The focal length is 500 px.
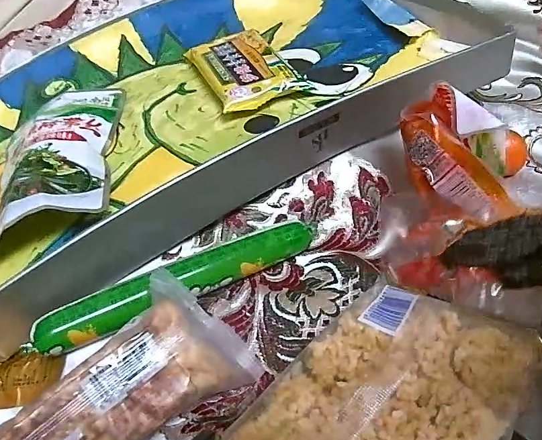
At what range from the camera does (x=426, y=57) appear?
334 mm

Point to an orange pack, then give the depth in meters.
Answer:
[441, 156], 0.229 meters

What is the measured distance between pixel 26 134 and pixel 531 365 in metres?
0.311

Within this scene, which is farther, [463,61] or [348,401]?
[463,61]

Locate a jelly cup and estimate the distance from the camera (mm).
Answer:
(502, 153), 260 mm

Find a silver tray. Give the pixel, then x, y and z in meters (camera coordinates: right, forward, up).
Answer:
(320,136), at (0.023, 0.244, 0.042)

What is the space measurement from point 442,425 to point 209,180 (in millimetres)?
142

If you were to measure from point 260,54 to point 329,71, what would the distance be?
49mm

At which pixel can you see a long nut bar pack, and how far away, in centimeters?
(118, 391), 16.5 centimeters

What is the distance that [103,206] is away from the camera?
0.240 meters

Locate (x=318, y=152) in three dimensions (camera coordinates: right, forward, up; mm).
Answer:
(23, 252, 34)

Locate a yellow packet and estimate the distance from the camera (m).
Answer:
(239, 69), 0.323 m

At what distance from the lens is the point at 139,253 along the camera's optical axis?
220 millimetres

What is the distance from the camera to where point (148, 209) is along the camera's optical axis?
20.9 cm

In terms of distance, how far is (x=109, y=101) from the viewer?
0.337 m

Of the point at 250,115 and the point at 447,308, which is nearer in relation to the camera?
the point at 447,308

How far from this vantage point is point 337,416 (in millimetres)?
137

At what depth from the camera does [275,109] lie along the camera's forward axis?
0.992 feet

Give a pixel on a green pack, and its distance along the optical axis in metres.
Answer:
[58,156], 0.265 metres

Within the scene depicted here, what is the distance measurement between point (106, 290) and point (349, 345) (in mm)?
106

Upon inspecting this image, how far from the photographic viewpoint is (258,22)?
1.353 ft

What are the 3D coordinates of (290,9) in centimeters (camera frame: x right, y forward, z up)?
(1.1, 42.1, 19.0)

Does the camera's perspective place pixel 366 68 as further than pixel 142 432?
Yes
